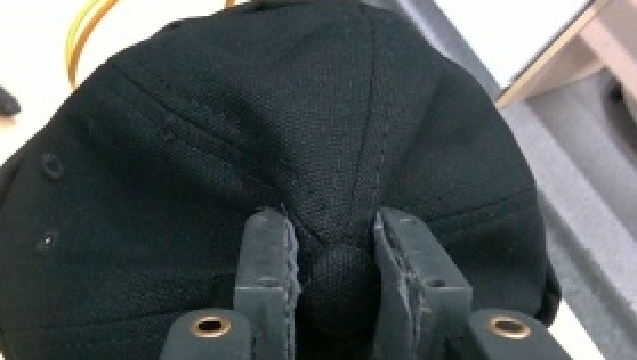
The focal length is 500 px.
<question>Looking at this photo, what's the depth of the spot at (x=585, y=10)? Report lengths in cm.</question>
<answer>133.6 cm</answer>
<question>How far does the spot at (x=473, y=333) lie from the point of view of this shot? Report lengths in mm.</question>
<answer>69 mm</answer>
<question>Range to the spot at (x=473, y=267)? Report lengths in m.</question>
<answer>0.132 m</answer>
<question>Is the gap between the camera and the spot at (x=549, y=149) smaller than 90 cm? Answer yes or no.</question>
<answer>no</answer>
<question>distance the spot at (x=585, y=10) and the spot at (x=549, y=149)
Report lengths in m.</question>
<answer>0.443 m</answer>
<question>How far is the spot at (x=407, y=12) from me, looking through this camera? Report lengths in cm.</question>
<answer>176.4 cm</answer>
